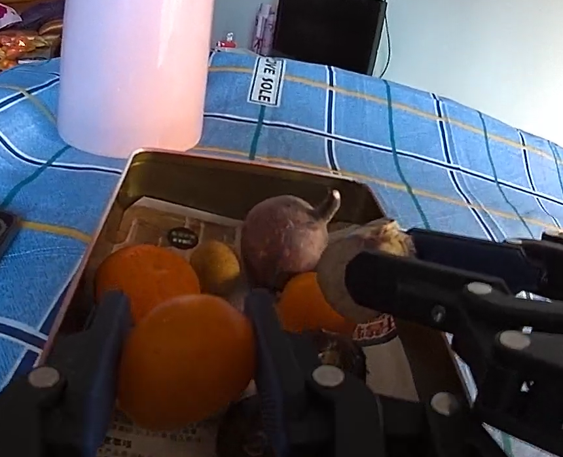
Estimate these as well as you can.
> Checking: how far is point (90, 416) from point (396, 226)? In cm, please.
~12.1 cm
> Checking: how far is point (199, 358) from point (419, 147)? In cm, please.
~42.7 cm
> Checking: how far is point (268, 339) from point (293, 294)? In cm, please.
~8.7 cm
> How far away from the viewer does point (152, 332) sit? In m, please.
~0.092 m
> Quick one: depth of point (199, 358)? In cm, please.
~9.1 cm
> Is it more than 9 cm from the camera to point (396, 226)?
yes
